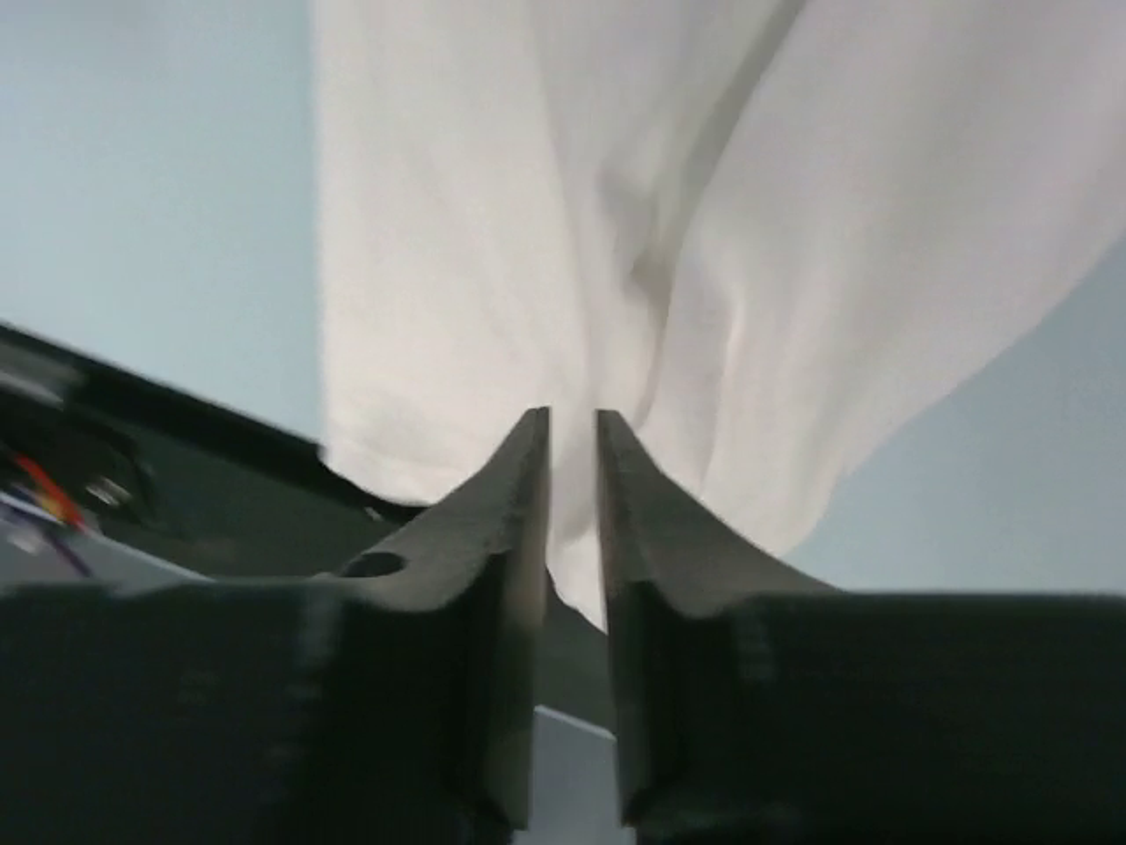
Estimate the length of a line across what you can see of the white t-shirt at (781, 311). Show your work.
Actual size ≈ 23.6 cm
Edge pixels: (324, 311), (1049, 311)
Apparent size = 1049 - 324 = 725 px
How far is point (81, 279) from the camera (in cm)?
28.1
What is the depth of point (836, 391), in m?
0.223
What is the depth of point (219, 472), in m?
0.320
